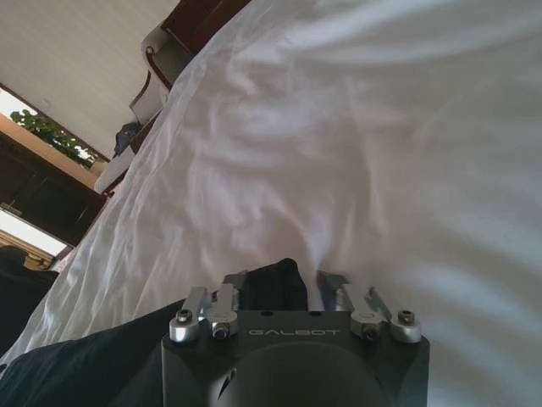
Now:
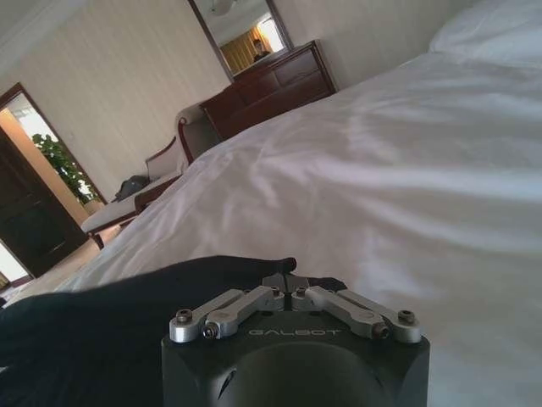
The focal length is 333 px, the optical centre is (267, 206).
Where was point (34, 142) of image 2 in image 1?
[15, 121]
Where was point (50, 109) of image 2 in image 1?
[13, 81]
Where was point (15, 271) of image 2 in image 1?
[55, 246]
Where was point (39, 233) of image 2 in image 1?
[60, 207]
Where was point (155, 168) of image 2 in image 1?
[142, 111]
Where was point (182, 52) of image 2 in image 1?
out of view
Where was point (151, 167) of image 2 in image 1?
[137, 111]
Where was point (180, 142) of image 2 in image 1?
[155, 73]
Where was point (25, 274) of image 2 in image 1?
[64, 246]
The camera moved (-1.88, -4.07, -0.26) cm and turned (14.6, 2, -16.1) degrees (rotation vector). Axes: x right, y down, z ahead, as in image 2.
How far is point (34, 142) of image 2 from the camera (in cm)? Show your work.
In image 1: (15, 121)
Lens distortion: small
Corrected for the turn = (15, 121) rotated by (-14.6, -2, 16.1) degrees = (33, 140)
Disparity in y = 140 - 142 = -2 px, too small to triangulate
Depth ≈ 471.2 cm
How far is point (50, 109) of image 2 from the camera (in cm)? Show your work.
In image 1: (13, 81)
Lens distortion: small
Corrected for the turn = (13, 81) rotated by (-14.6, -2, 16.1) degrees = (48, 107)
Disparity in x = 48 - 50 = -2 px, too small to triangulate
Depth ≈ 395.5 cm
